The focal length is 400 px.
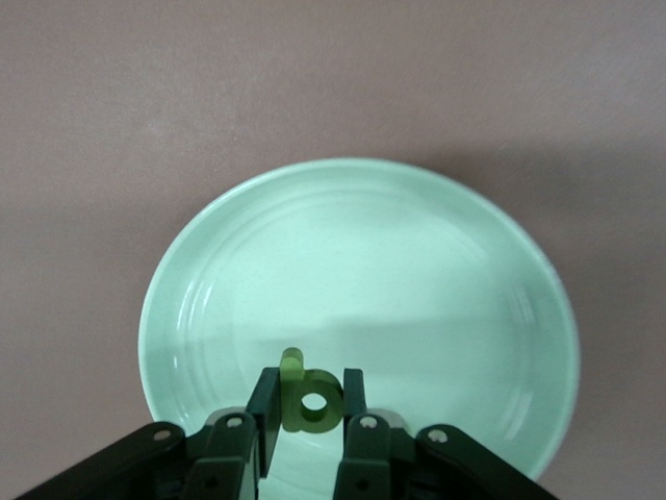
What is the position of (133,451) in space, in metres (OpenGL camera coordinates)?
(-0.052, -0.050, -0.102)

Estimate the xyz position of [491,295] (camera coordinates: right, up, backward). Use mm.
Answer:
(73, -19, -190)

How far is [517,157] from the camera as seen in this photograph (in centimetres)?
18.0

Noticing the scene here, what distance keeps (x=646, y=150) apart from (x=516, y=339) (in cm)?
10.1

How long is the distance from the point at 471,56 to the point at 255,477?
0.18m

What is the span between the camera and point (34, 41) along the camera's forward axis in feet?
0.60

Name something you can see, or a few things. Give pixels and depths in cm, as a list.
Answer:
- green plate (416, 261): 19.1 cm
- green lowercase letter (311, 402): 16.9 cm

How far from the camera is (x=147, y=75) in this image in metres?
0.18

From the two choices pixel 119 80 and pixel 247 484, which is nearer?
pixel 247 484

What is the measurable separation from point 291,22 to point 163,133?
0.08 metres

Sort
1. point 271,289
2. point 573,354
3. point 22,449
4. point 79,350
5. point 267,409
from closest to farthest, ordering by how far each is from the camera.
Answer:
point 267,409, point 573,354, point 271,289, point 79,350, point 22,449

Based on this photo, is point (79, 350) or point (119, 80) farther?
point (79, 350)

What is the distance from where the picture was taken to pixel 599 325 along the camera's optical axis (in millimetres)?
196

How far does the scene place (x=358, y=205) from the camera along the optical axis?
18.5cm

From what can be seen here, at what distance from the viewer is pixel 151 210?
0.656 feet

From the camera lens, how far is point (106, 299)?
0.21 meters

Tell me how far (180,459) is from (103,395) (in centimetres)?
15.5

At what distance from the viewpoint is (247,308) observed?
8.06 inches
